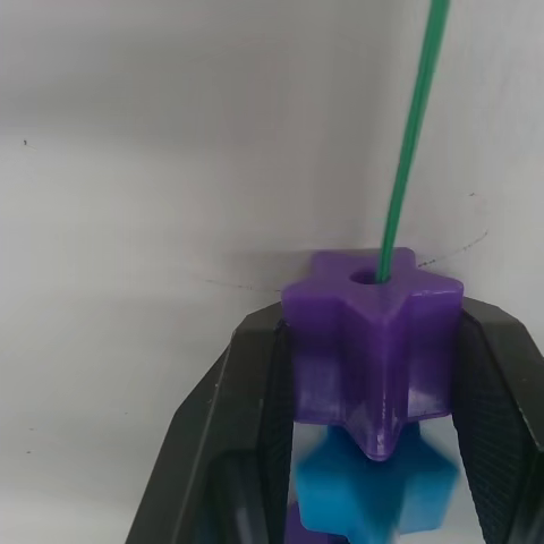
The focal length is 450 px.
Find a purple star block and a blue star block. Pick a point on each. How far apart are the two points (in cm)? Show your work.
Purple star block: pixel (371, 345), depth ~ 7.3 cm
Blue star block: pixel (356, 498), depth ~ 9.0 cm
Offset in the image plane ~ 3.4 cm
Depth offset = 9.0 - 7.3 = 1.7 cm
Straight-line distance = sqrt(offset in the image plane**2 + depth offset**2) = sqrt(3.4**2 + 1.7**2) = 3.8 cm
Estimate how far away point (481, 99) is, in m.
0.077
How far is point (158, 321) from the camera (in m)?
0.099
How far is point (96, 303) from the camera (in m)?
0.097
